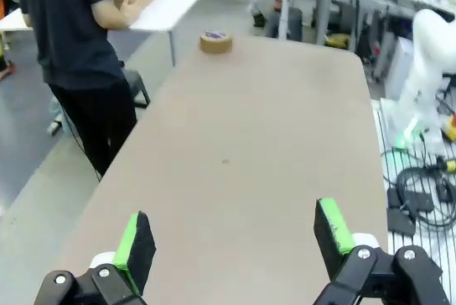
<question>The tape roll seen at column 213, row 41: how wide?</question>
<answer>10.7 centimetres</answer>
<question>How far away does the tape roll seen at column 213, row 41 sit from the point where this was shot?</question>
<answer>93.8 centimetres</answer>
